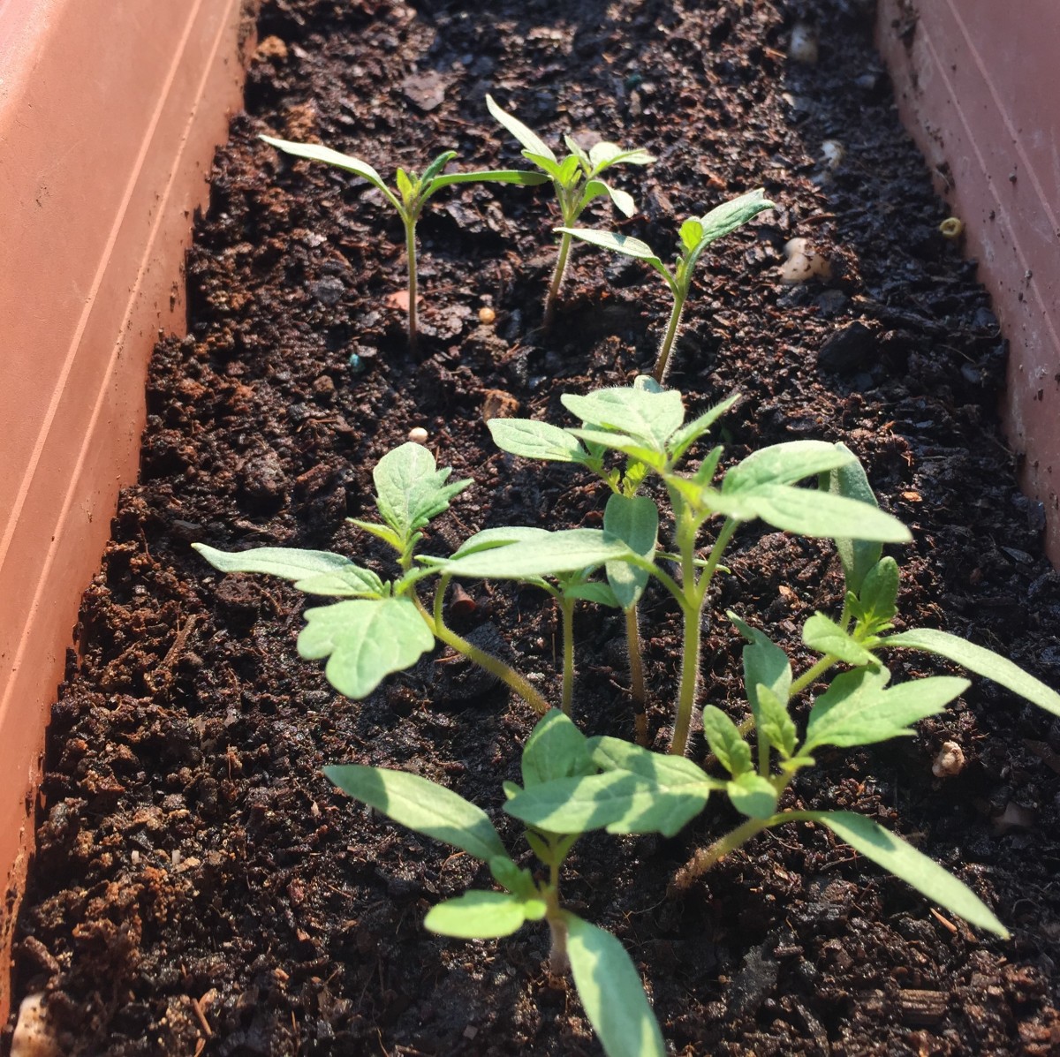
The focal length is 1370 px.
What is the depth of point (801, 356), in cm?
27.1
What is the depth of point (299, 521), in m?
0.26
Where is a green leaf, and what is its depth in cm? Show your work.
Location: (908, 866)
Edges: (800, 811), (1006, 930)
Size in the image = √((1006 - 800)² + (930 - 811)²) = 238 px
True size ≈ 3.2 cm
Distance = focal length × true size / size in the image = 1370 × 3.2 / 238 = 18.4 cm
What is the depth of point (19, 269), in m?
0.23
